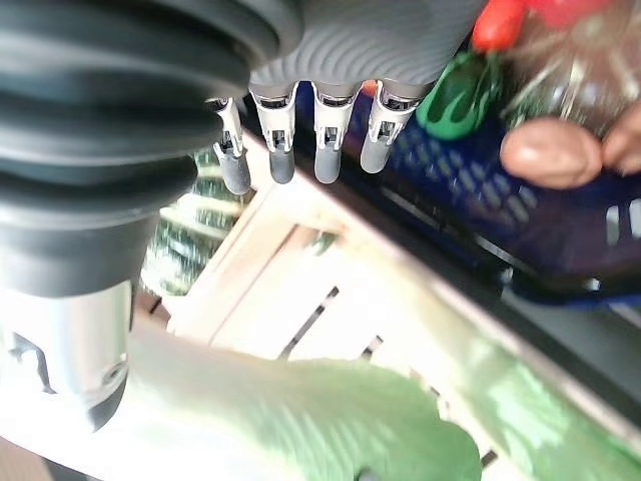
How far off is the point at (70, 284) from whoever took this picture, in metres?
Around 0.054m.
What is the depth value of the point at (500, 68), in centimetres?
35.2cm or so.
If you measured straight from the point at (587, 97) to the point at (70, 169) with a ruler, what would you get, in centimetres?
Around 46.2cm, point to point.
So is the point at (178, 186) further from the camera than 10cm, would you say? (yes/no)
no
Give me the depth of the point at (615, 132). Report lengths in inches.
Somewhere near 12.4in.
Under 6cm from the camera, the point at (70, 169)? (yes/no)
yes
